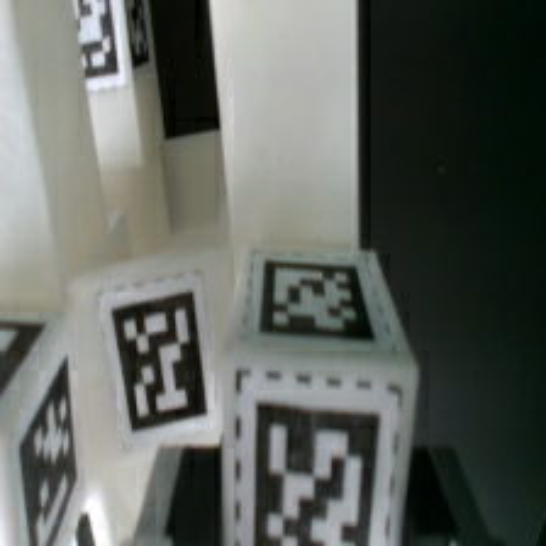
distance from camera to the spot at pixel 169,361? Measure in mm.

Roughly 98 millimetres.

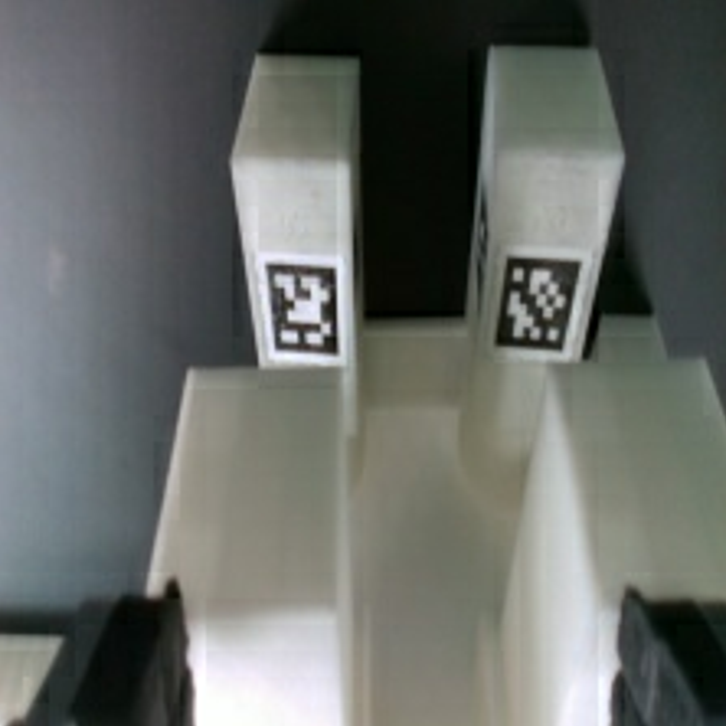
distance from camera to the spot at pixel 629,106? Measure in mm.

Roughly 158 millimetres.

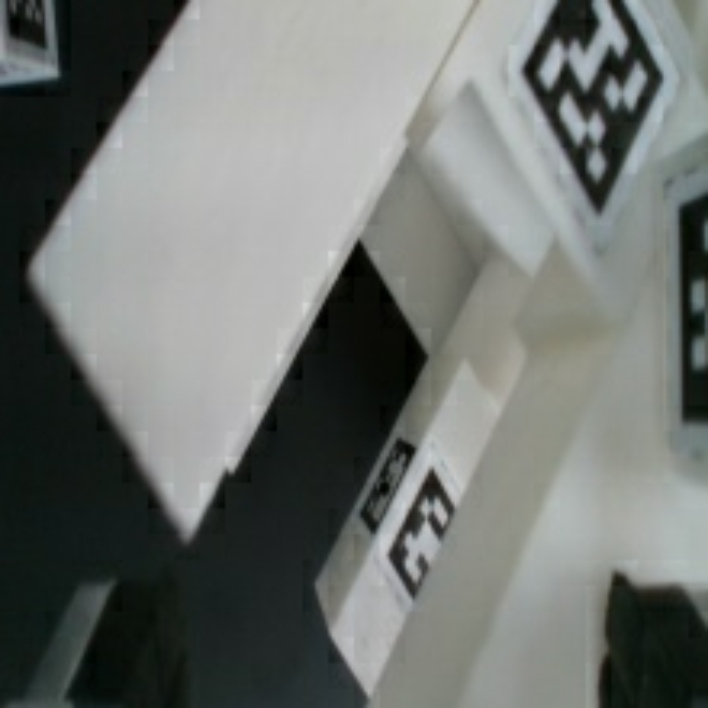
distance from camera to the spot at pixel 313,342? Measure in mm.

Roughly 203 millimetres.

